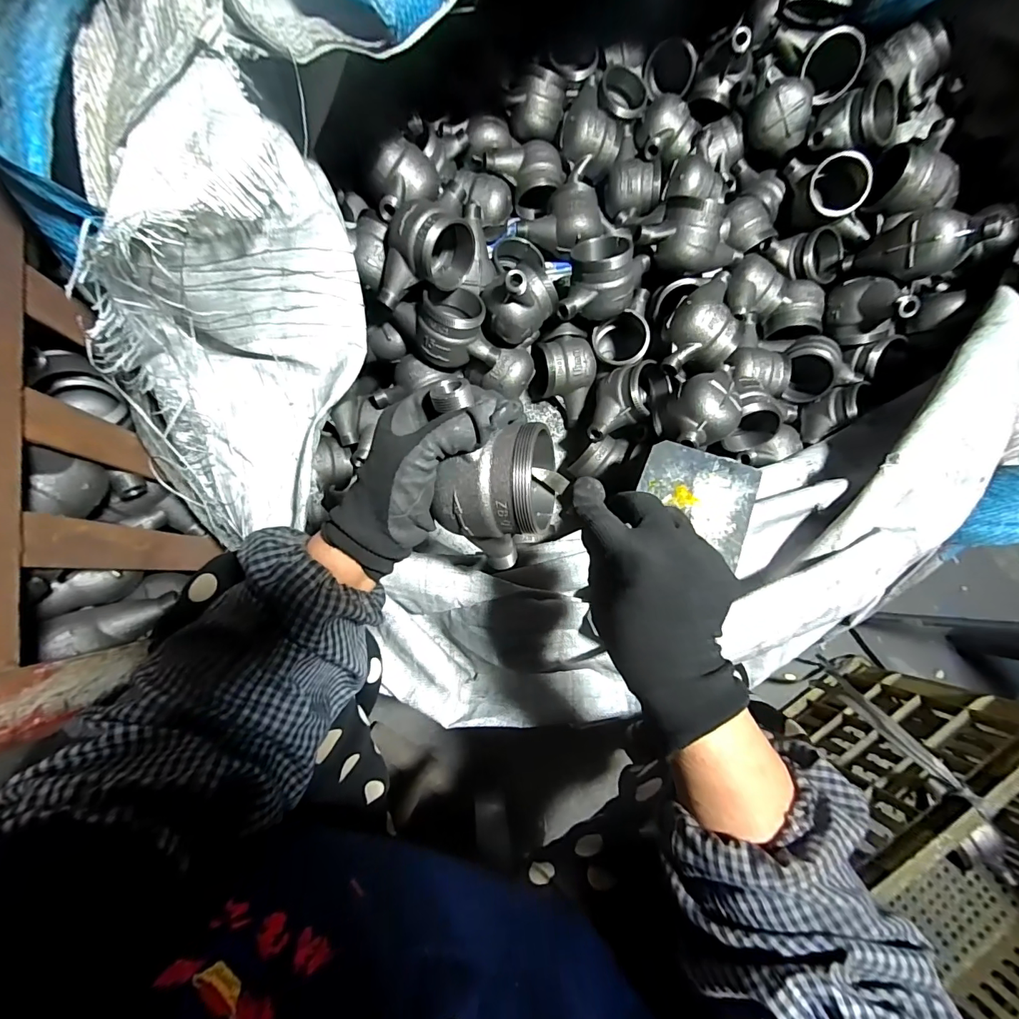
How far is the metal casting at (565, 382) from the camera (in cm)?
64.9
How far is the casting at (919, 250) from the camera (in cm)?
59.4
